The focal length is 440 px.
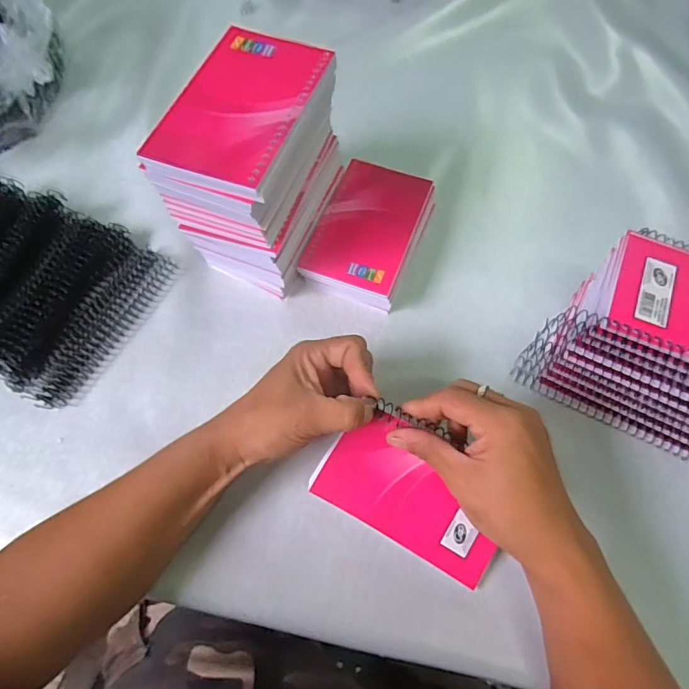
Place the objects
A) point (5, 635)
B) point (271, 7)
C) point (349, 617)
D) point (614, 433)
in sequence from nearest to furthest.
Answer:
point (5, 635) < point (349, 617) < point (614, 433) < point (271, 7)

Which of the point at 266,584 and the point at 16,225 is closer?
the point at 266,584

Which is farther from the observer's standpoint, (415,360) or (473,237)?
(473,237)

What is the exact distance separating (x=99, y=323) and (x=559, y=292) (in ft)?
1.30

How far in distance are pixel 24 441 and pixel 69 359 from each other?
0.07 meters

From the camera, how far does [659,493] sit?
0.33 m

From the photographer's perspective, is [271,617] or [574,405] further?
[574,405]

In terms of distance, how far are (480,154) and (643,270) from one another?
24.5 cm

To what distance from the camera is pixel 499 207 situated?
17.43 inches

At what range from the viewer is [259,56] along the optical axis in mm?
308

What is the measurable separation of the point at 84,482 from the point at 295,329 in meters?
0.20

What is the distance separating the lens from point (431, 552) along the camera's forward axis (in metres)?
0.31

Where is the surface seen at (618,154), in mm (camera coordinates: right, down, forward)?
(280, -194, 453)

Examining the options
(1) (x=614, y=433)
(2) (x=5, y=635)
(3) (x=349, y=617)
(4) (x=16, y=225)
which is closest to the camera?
(2) (x=5, y=635)

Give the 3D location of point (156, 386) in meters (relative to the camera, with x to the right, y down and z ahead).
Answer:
(-0.152, 0.034, 0.359)

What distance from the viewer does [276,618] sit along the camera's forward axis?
0.980 feet

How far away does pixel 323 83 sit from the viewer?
30.2 cm

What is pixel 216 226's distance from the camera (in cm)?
32.0

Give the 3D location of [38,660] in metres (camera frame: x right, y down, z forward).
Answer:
(-0.170, 0.175, 0.246)

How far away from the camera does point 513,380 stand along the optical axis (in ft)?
1.19

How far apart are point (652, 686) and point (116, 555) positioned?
1.001ft

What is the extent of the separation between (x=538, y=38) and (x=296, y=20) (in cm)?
28.9

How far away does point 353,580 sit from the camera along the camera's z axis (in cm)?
30.4
